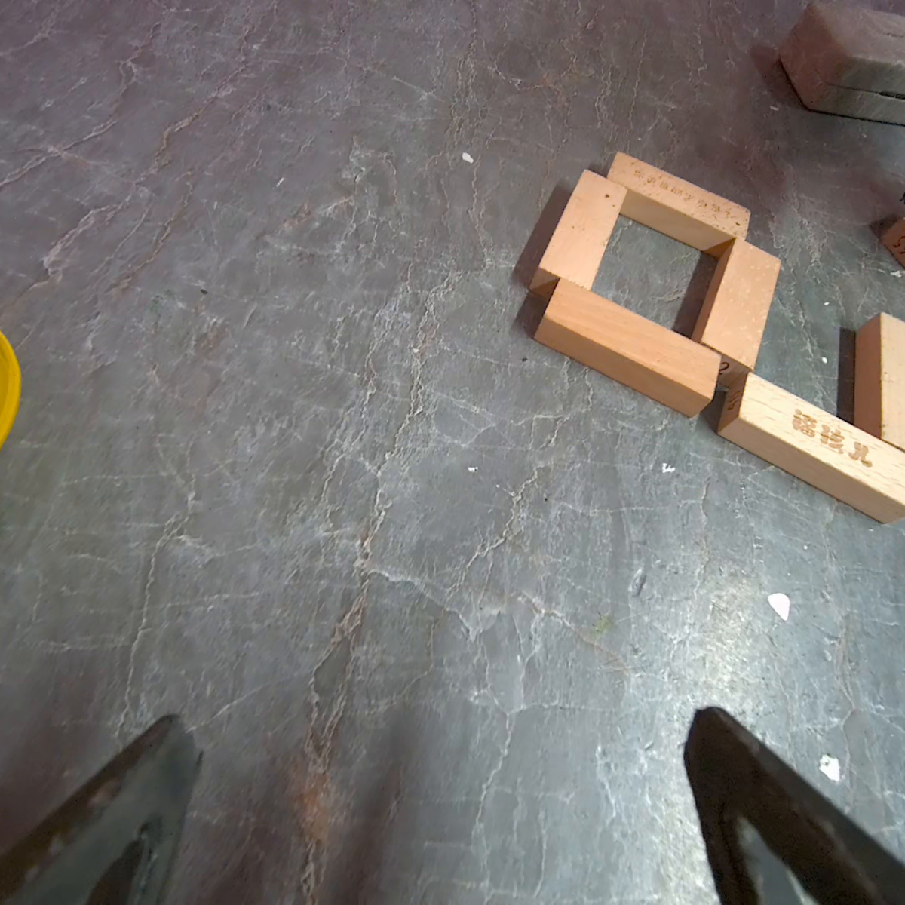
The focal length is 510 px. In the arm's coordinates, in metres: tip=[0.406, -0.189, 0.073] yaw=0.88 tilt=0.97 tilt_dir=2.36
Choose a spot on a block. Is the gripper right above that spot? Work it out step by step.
Block: pixel (847, 463)
Spot straight below the gripper: (415, 738)
Gap right in the image ≈ 0.173 m
Gap up in the image ≈ 0.092 m
Image right, in the arm's axes = (cos(yaw), sin(yaw)) = (cos(0.88), sin(0.88)) = (0.637, 0.771)
Image up, in the arm's axes = (-sin(yaw), cos(yaw)) = (-0.771, 0.637)
Move = gap right × image right + gap up × image up = 0.173 × (0.637, 0.771) + 0.092 × (-0.771, 0.637) = (0.039, 0.192) m
Target = tip + move = (0.406, -0.189) + (0.039, 0.192) = (0.445, 0.003) m
Length of the move = √(0.039² + 0.192²) = 0.196 m
Lined up (within 0.02 m)? 0.196 ≥ 0.02, so no
